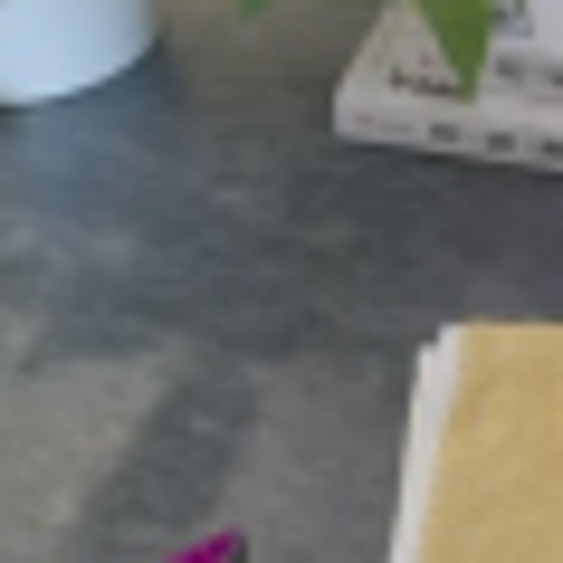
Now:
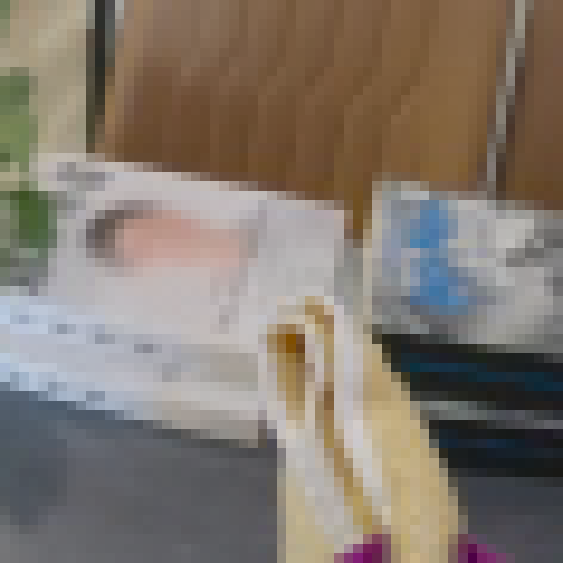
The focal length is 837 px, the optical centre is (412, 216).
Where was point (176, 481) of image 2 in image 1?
out of view
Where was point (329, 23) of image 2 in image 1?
out of view
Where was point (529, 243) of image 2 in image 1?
out of view
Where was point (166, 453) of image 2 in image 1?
out of view
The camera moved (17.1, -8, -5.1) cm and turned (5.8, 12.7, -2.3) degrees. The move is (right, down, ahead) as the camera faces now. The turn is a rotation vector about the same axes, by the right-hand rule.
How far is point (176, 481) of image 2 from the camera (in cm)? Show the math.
Match in image 1: out of view, so can't triangulate
Depth ≈ 39.2 cm
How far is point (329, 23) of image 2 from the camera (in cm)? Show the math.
Match in image 1: out of view, so can't triangulate
Depth ≈ 87.5 cm
